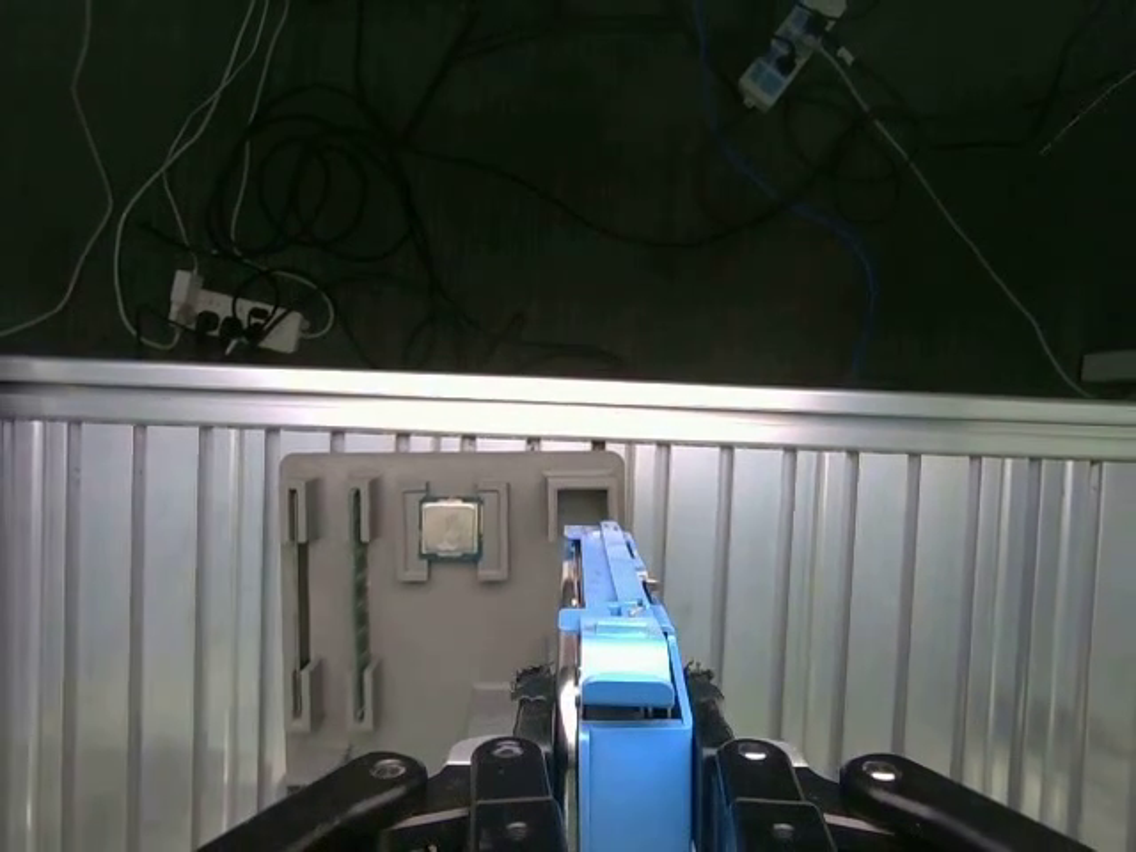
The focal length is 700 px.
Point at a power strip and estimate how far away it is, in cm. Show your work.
Pixel: (196, 302)
Edge pixels: (172, 293), (298, 340)
Span in pixels = √((298 - 172)² + (340 - 293)²) = 134 px
Real span ≈ 22.8 cm
Depth = focal length × real span / span in pixels = 700 × 22.8 / 134 = 119.1 cm
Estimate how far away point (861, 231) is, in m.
1.238
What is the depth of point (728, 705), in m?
0.436
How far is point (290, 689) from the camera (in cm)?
39.6
